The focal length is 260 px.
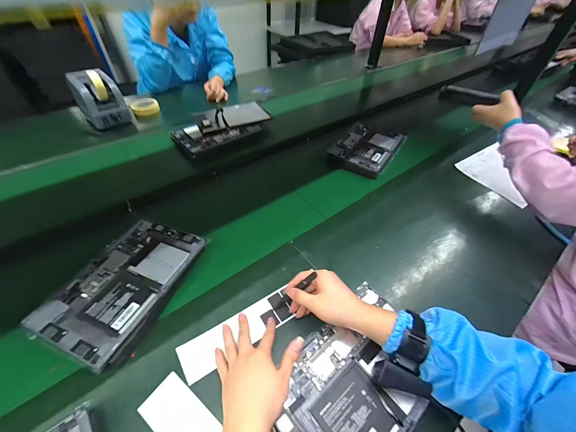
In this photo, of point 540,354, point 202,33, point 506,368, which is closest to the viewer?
point 506,368

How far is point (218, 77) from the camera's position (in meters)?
1.075

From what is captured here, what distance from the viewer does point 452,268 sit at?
548mm

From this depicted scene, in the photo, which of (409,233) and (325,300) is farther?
(409,233)

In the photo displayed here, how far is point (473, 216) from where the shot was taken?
2.535 feet

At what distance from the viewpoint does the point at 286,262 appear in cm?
52.4

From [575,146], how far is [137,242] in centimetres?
127.9

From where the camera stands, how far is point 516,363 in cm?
30.2

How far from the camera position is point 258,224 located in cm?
63.3

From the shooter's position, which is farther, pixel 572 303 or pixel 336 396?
pixel 572 303

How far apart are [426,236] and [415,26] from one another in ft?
6.755

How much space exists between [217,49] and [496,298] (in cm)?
139.8

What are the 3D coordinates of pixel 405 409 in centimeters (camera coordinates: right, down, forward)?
(16.2, 26.6, 35.3)

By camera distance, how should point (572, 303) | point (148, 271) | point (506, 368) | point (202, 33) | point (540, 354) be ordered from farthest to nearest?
point (202, 33)
point (572, 303)
point (148, 271)
point (540, 354)
point (506, 368)

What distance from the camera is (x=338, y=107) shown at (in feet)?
5.218

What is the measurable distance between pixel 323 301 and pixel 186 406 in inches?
9.38

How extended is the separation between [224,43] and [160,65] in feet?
1.127

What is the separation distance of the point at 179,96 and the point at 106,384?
122.5cm

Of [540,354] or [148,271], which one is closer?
[540,354]

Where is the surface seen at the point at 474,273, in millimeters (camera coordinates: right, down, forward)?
(400, 123, 552)

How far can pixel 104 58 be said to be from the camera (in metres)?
2.065

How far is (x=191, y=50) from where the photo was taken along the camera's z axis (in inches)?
46.62

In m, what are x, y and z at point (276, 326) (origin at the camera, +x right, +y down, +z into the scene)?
(-0.019, 0.189, 0.440)
